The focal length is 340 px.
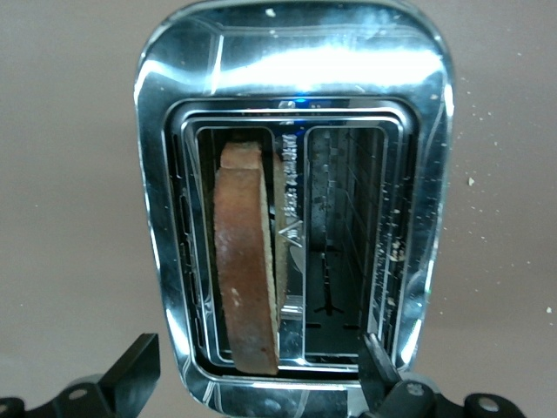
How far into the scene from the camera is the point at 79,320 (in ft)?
1.418

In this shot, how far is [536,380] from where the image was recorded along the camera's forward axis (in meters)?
0.417

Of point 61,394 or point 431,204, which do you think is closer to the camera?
point 61,394

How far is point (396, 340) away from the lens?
191 millimetres

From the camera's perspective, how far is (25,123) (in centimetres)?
34.5

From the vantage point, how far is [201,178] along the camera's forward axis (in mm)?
166

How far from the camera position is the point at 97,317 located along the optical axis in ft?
1.406

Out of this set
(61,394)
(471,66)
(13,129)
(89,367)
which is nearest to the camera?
(61,394)

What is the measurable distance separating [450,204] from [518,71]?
0.132 m

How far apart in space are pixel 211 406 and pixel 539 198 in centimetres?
35.8

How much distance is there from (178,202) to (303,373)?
126 mm

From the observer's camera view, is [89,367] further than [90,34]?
Yes

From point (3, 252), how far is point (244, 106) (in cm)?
41.8

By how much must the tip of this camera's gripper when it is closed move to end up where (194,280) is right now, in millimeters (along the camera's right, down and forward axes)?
(-37, -25, 20)

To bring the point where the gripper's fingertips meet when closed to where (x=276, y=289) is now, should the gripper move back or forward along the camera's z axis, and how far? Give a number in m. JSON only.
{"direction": "forward", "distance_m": 0.020}

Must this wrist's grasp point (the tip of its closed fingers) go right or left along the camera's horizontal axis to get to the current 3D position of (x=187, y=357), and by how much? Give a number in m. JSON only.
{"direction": "left", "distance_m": 0.046}

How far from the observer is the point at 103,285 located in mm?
410

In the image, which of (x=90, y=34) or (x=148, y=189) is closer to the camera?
(x=148, y=189)

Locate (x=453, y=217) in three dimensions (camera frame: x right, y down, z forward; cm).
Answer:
(18.0, 0.5, 35.1)

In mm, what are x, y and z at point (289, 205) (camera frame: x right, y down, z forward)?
(4, -4, 167)

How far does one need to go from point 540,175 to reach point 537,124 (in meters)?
0.052

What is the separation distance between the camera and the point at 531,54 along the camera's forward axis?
0.968 ft

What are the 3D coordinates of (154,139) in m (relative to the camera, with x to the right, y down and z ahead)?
(-0.060, -0.034, 0.158)

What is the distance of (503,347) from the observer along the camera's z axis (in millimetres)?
403

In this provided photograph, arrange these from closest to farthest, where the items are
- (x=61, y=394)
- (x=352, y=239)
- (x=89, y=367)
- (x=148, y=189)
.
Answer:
(x=61, y=394) < (x=148, y=189) < (x=352, y=239) < (x=89, y=367)

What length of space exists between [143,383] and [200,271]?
62 millimetres

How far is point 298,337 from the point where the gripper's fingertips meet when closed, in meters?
0.039
